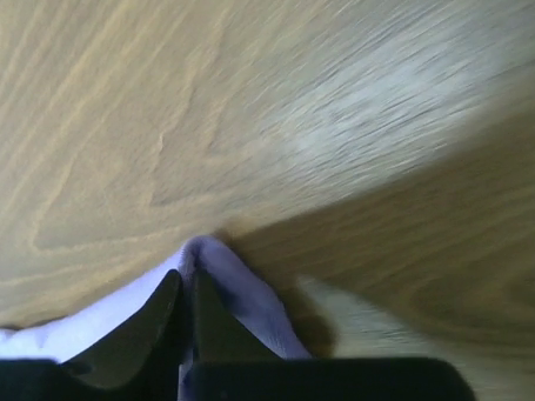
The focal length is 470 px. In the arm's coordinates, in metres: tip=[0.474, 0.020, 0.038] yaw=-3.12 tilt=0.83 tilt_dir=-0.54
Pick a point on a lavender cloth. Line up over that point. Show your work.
Lavender cloth: pixel (255, 301)
Going straight down, the gripper lands at: (209, 267)
Offset right in the image ≈ 0.018 m
Offset up in the image ≈ -0.006 m
Image right, in the arm's axes = (cos(yaw), sin(yaw)) = (cos(-3.12), sin(-3.12)) = (-1.000, -0.022)
Image up, in the arm's axes = (-sin(yaw), cos(yaw)) = (0.022, -1.000)
Move = offset right × image right + offset up × image up = 0.018 × (-1.000, -0.022) + (-0.006) × (0.022, -1.000) = (-0.018, 0.006) m
Target = tip + move = (0.474, 0.020) + (-0.018, 0.006) = (0.456, 0.026) m
Length of the move = √((-0.018)² + 0.006²) = 0.019 m
Lined up to begin with (within 0.02 m)? 0.019 < 0.02, so yes
